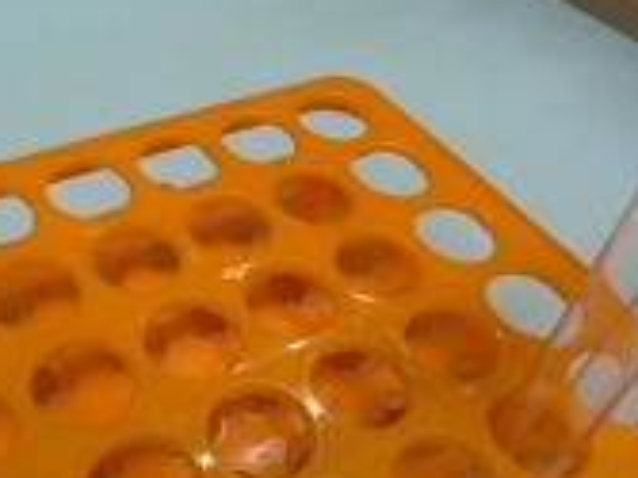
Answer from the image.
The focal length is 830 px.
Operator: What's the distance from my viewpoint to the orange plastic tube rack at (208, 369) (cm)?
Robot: 15.6 cm
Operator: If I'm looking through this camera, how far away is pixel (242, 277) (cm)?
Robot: 16.8 cm
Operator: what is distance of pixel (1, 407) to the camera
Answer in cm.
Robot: 13.6 cm
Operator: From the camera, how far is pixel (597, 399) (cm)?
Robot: 14.4 cm
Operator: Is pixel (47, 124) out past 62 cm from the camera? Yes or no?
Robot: No
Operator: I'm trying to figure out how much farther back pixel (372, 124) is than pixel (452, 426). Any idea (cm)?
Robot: 5.9 cm
